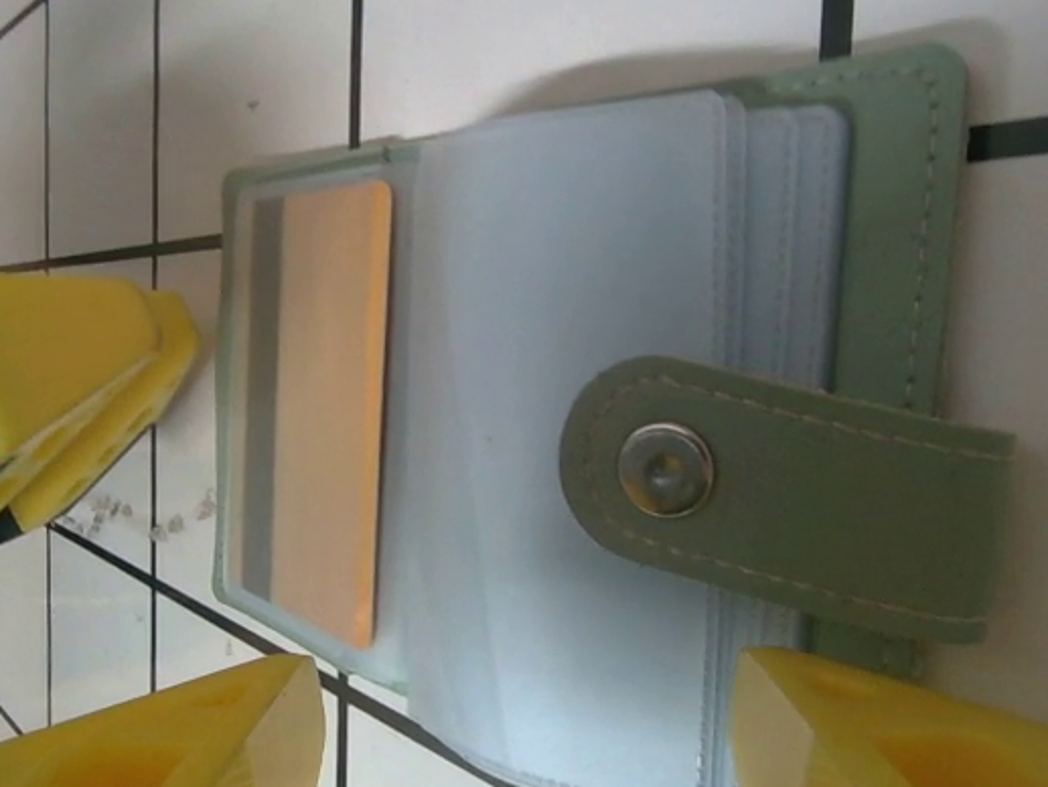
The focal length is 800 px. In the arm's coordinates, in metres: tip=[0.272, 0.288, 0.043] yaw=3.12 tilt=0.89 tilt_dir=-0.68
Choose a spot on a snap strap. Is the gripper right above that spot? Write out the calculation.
Snap strap: pixel (793, 499)
Spot straight below the gripper: (616, 659)
Offset right in the image ≈ 0.026 m
Offset up in the image ≈ 0.023 m
Image right, in the arm's axes = (cos(yaw), sin(yaw)) = (cos(3.12), sin(3.12)) = (-1.000, 0.022)
Image up, in the arm's axes = (-sin(yaw), cos(yaw)) = (-0.022, -1.000)
Move = offset right · image right + offset up · image up = 0.026 · (-1.000, 0.022) + 0.023 · (-0.022, -1.000) = (-0.027, -0.022) m
Target = tip + move = (0.272, 0.288) + (-0.027, -0.022) = (0.245, 0.266) m
Distance to move = √((-0.027)² + (-0.022)²) = 0.035 m
Lined up (within 0.02 m)? 0.035 ≥ 0.02, so no
